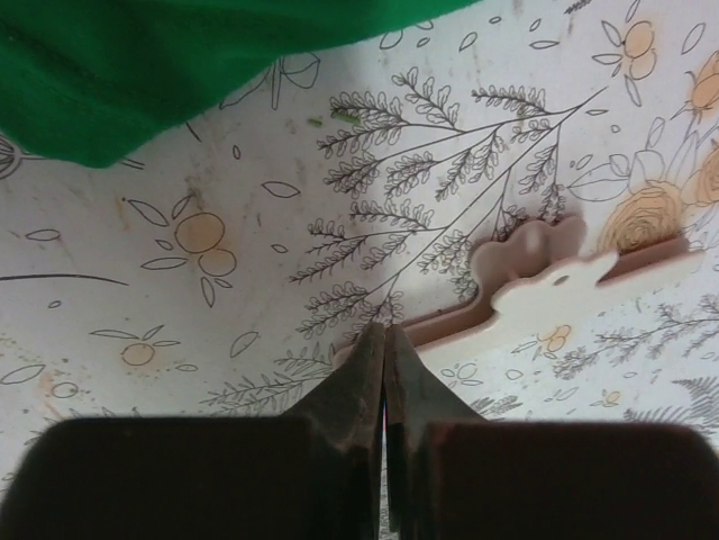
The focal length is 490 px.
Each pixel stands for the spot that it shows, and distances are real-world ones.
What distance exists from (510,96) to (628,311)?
11.7cm

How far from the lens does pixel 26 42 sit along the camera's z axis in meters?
0.089

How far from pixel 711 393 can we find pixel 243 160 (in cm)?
28.1

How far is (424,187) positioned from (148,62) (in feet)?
0.256

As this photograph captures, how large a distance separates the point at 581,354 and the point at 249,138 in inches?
6.46

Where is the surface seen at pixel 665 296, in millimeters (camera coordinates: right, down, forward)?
(134, 12, 204)

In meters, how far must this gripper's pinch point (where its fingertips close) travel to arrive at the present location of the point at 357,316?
0.014

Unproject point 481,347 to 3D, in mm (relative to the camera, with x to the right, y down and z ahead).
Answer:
(44, 28, 173)

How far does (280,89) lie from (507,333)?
0.363ft

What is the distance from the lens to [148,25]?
90 mm

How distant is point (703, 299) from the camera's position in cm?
21.4

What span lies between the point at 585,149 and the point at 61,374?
17.1cm

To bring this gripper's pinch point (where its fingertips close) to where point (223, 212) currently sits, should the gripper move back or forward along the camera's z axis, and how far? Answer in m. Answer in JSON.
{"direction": "back", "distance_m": 0.019}

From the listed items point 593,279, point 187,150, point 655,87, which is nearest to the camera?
point 187,150

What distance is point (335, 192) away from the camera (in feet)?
0.447

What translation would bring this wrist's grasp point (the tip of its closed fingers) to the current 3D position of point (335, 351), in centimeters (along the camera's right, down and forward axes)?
(-1.6, 0.7, 1.5)

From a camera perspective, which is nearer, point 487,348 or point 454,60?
point 454,60

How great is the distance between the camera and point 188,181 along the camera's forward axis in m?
0.124

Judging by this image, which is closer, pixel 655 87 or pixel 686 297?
pixel 655 87

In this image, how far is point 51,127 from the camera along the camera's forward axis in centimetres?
9.7

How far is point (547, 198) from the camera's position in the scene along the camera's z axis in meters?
0.159

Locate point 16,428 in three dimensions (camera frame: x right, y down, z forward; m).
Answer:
(-0.098, 0.045, 0.143)

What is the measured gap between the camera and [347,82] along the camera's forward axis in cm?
12.3

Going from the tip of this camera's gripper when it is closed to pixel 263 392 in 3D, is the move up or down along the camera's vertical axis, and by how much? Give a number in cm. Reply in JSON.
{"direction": "down", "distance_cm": 2.1}

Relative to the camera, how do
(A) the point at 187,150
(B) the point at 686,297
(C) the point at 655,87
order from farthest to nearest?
(B) the point at 686,297
(C) the point at 655,87
(A) the point at 187,150

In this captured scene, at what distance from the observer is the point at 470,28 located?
124mm

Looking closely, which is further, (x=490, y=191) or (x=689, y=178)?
(x=689, y=178)
